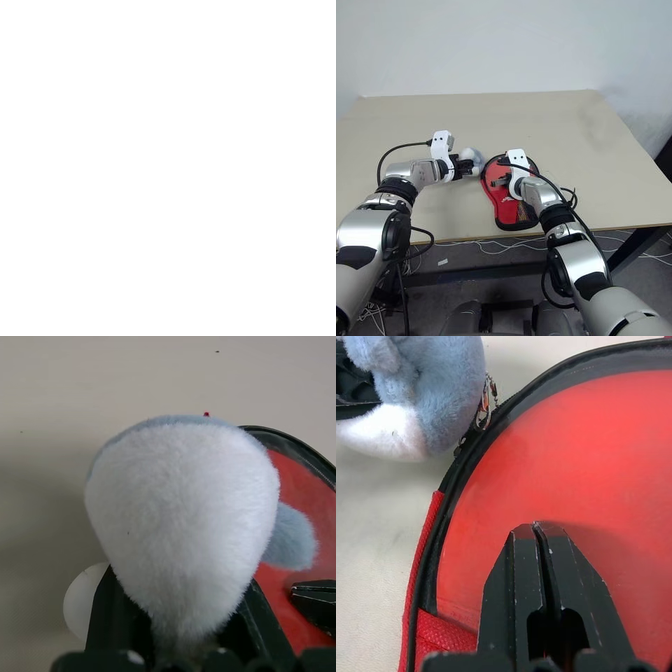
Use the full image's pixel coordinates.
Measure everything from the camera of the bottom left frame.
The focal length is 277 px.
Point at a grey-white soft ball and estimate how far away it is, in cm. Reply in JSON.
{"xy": [183, 540], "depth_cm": 5.7}
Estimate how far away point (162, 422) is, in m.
0.07
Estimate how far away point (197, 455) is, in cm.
6.0
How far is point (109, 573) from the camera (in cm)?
7.1
